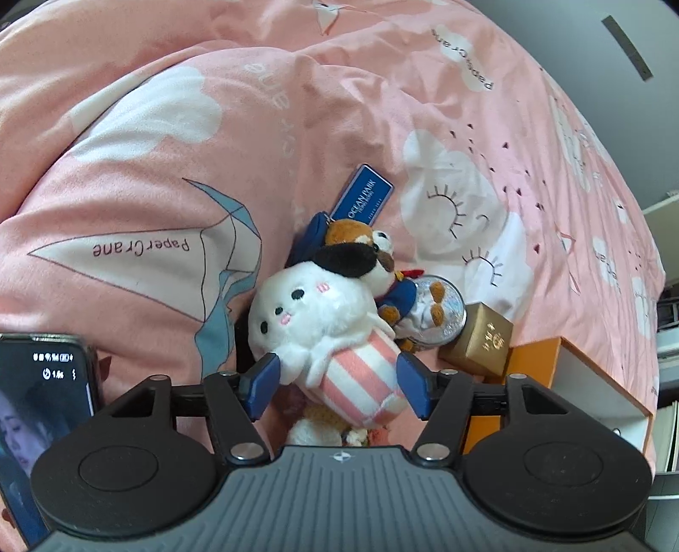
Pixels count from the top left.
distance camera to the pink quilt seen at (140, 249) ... 11.6 cm.
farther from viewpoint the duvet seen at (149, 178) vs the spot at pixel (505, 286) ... The spot at pixel (505, 286).
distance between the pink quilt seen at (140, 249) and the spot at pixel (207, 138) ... 7.1 cm.
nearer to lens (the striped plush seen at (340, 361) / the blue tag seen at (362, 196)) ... The striped plush.
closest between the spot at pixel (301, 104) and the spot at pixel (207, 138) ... The spot at pixel (207, 138).
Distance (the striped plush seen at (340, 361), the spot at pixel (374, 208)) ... 16.2 cm.
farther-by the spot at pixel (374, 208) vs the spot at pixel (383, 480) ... 22.4 cm.
